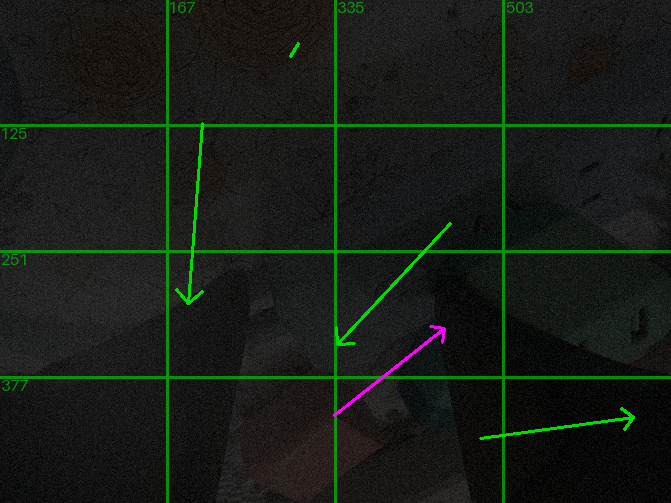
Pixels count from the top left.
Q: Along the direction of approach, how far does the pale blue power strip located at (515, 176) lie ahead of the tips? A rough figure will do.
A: ~2 cm
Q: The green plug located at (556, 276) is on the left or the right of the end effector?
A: right
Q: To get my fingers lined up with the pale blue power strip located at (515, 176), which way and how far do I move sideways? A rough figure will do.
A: right 5 cm
